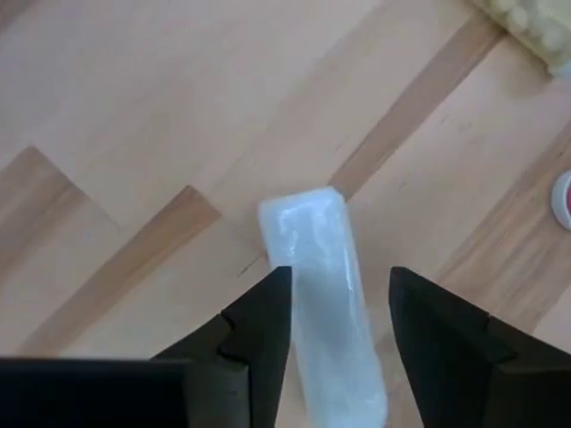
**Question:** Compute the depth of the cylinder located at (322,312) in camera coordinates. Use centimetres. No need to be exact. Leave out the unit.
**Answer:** 13

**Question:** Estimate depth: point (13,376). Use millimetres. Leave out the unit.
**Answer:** 36

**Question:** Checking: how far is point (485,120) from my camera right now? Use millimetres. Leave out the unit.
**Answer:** 150

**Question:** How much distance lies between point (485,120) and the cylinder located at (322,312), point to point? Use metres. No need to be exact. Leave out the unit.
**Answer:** 0.10

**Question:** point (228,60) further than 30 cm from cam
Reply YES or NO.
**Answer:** NO

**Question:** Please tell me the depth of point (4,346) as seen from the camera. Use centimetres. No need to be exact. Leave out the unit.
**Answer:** 13

